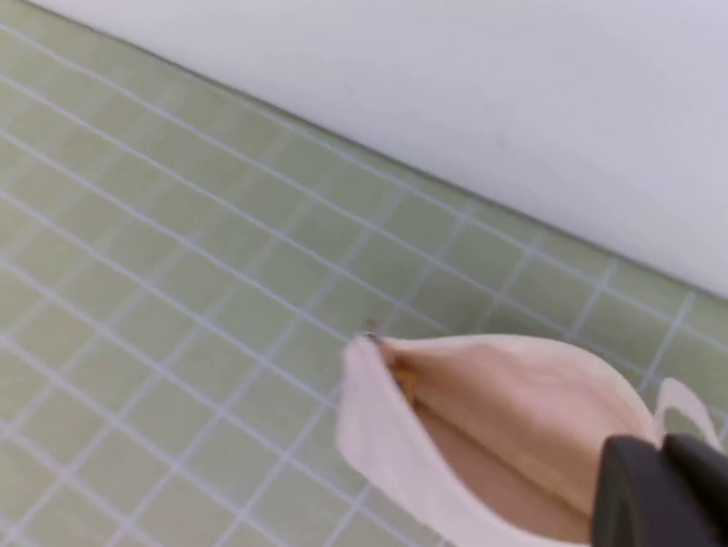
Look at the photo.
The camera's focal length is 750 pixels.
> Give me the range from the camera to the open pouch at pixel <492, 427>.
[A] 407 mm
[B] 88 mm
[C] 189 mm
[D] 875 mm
A
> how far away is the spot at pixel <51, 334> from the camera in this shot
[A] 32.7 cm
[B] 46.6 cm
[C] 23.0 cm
B
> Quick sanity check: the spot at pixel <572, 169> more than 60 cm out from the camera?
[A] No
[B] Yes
A
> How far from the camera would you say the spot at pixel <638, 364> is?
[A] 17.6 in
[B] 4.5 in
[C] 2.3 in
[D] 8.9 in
A
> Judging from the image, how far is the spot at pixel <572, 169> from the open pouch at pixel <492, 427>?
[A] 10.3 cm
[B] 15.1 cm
B
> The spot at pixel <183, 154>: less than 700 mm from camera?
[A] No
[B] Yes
B
